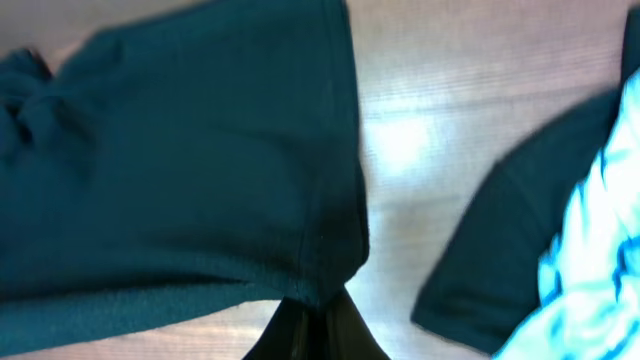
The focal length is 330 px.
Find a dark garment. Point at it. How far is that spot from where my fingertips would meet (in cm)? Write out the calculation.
Where the fingertips would meet: pixel (316, 297), depth ~ 9.5 cm
Dark garment: pixel (478, 299), depth ~ 29.6 cm
Ahead = object depth - fingertip depth = 29.6 - 9.5 = 20.1 cm
Right of the fingertips ~ 14.9 cm
Down from the fingertips ~ 7.6 cm
Total distance = sqrt(ahead**2 + right**2 + down**2) = sqrt(20.1**2 + 14.9**2 + 7.6**2) = 26.1 cm
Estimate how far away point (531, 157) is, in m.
0.282
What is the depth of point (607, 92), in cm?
27.7
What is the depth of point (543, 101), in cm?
29.1
